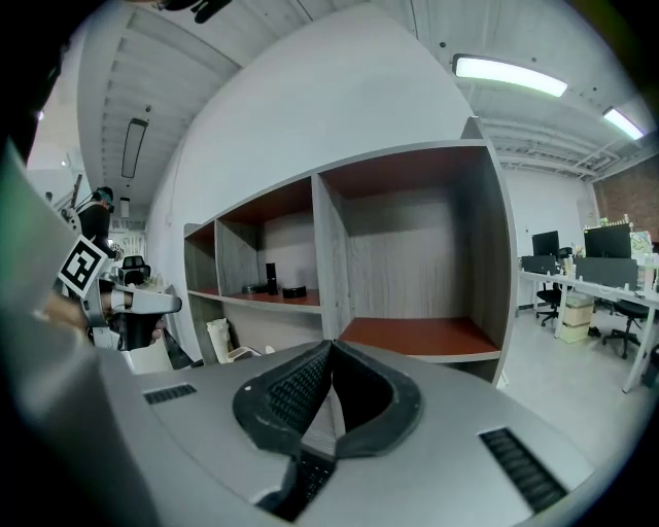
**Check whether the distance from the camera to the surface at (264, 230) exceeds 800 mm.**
No.

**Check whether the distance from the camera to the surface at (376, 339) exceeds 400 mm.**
No.

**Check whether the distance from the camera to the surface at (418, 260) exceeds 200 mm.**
Yes.

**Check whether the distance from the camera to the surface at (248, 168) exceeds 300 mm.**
Yes.

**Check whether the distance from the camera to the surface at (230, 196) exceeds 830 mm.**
No.

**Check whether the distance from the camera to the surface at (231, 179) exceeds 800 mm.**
No.

